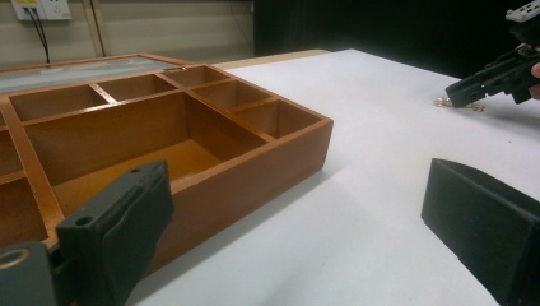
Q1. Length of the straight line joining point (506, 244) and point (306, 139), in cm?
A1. It comes to 15.6 centimetres.

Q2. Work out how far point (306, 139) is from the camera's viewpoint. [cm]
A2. About 21.4 centimetres from the camera.

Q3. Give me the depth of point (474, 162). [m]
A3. That's 0.297 metres.

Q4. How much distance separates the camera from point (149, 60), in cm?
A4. About 41.3 centimetres.

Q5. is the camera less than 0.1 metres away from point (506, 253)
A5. yes

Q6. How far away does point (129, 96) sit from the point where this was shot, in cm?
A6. About 28.7 centimetres.

